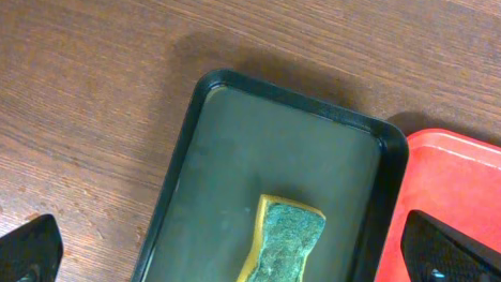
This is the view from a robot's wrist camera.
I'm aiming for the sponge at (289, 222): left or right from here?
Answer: right
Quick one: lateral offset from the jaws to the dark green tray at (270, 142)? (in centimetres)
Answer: 3.4 right
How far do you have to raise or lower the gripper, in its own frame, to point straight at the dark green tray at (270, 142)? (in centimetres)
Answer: 9.9 down
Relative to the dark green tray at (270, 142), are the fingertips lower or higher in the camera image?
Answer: lower
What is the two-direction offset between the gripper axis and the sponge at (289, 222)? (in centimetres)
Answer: 4.7 right / 14.3 down
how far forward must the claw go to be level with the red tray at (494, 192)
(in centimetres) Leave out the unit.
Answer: 19.1
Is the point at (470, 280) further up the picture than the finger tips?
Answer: no
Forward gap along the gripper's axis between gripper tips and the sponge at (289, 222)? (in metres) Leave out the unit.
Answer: 0.151
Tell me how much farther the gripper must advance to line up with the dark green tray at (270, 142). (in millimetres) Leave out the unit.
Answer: 208
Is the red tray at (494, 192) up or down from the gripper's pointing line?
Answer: down
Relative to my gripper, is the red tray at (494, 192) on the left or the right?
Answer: right
